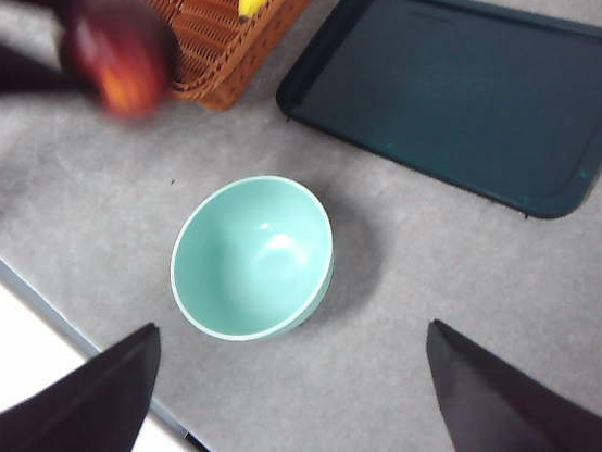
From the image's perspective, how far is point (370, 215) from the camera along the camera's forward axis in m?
0.383

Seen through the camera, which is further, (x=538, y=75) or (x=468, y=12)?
(x=468, y=12)

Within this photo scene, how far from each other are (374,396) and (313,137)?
0.220 meters

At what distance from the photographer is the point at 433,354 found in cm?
11.9

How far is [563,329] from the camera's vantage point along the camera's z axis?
30.9 cm

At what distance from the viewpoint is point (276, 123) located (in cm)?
45.0

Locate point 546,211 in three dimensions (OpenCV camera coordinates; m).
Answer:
(0.166, -0.010, 0.336)

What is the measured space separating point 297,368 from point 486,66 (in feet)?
0.922

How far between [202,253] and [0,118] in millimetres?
388

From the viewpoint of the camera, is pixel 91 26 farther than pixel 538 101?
No

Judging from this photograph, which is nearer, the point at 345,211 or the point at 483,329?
the point at 483,329

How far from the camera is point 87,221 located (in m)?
0.472

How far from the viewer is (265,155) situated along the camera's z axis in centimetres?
43.8

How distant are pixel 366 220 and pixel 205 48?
266 millimetres

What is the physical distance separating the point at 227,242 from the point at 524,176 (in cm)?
22.4

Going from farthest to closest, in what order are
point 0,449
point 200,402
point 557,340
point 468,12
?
point 468,12 > point 200,402 > point 557,340 > point 0,449

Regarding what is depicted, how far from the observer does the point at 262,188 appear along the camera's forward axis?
35.9 cm

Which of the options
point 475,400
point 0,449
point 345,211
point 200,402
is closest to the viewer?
point 0,449

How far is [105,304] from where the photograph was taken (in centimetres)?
42.5

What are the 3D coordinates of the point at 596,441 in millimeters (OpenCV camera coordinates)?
(43, 31, 72)

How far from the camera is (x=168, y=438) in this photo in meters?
0.360

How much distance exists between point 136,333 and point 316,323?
255 millimetres

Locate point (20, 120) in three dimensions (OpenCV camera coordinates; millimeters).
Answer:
(-330, -125, 572)
